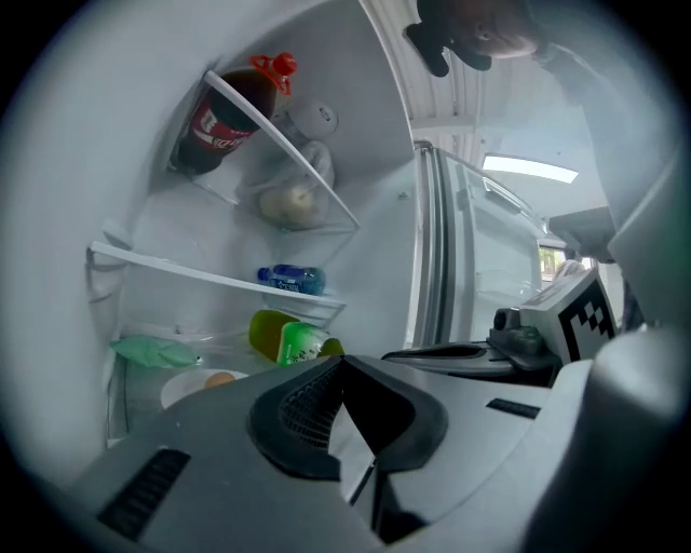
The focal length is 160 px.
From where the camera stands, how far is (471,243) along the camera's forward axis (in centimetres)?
29.8

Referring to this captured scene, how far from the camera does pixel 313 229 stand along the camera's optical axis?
1.571 ft

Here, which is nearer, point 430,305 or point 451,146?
point 430,305

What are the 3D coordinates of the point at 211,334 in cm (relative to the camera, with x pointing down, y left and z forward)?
(15.3, 34.2, 33.6)

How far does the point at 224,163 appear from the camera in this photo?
0.321 m

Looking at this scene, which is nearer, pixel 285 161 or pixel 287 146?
pixel 287 146

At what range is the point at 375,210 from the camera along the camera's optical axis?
40.5 cm

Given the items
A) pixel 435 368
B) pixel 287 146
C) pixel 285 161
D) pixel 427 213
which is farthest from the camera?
pixel 285 161

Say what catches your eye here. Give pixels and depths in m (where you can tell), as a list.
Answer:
- yellow-green bottle (295,341): 0.299 m
- blue bottle (288,280): 0.379 m
- dark bottle (220,117)

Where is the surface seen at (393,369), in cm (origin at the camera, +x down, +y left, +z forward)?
(5.5, -2.8, 8.3)

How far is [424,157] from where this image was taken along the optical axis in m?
0.376

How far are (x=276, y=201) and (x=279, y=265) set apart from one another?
166mm

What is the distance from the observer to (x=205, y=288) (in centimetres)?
32.7

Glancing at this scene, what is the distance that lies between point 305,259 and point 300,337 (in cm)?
24.0

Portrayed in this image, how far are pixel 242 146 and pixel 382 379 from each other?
0.583 metres

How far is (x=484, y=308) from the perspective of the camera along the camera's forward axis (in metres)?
0.281

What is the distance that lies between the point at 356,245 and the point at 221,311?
15.50 inches

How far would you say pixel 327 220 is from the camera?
0.456 m
